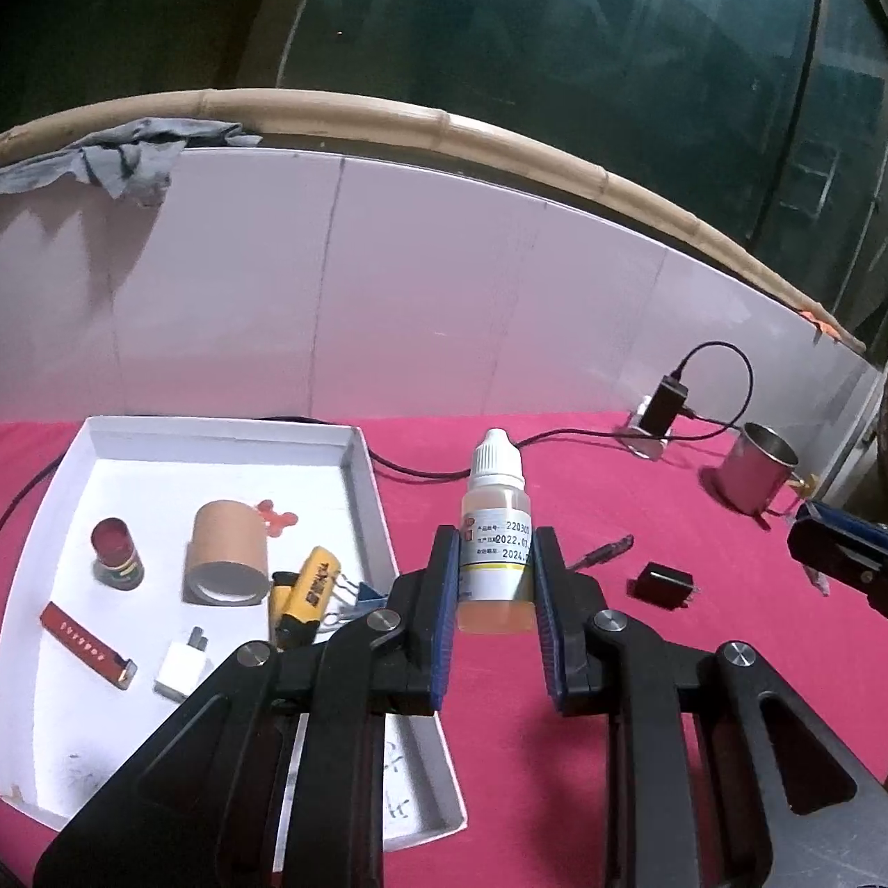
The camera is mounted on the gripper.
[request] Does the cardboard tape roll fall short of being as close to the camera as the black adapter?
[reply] no
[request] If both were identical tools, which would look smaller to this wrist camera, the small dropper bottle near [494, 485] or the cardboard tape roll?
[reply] the cardboard tape roll
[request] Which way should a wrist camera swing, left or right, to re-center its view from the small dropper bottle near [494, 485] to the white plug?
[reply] left
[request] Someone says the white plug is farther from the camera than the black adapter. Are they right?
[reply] no
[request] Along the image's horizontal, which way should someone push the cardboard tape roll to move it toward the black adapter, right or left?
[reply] right
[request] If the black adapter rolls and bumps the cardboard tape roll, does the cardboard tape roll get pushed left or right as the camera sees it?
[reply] left
